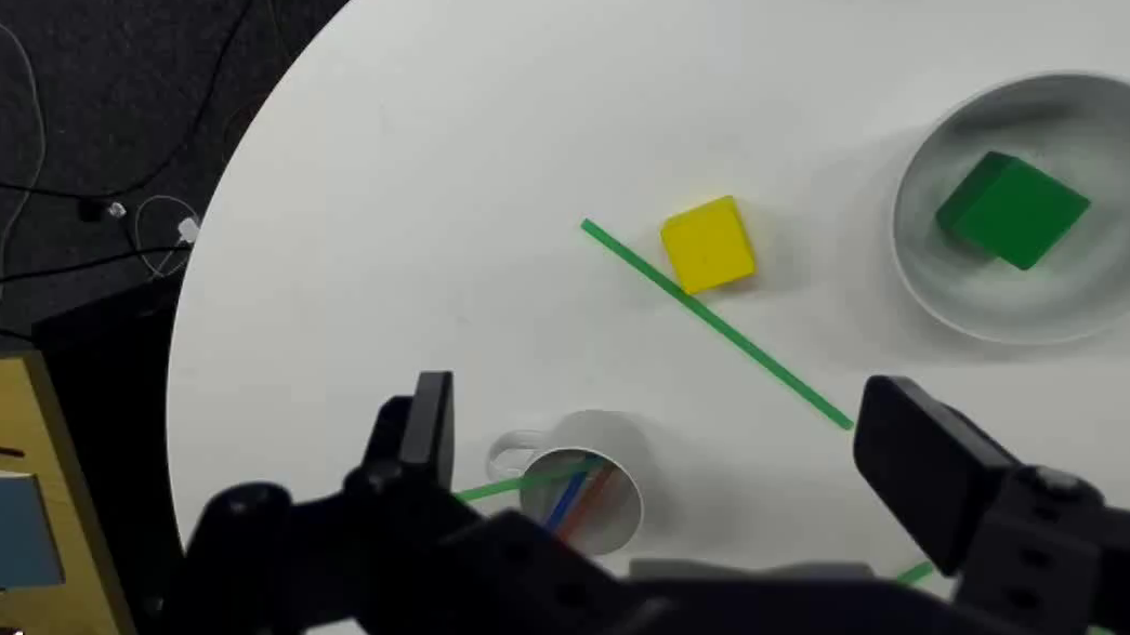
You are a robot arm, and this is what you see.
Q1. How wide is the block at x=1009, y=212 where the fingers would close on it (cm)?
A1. About 6.3 cm.

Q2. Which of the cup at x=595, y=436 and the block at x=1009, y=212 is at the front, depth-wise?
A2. The block.

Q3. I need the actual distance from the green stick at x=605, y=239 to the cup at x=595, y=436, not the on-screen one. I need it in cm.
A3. About 14.4 cm.

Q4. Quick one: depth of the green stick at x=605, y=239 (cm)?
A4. About 58.2 cm.

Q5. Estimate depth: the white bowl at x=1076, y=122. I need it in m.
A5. About 0.476 m.

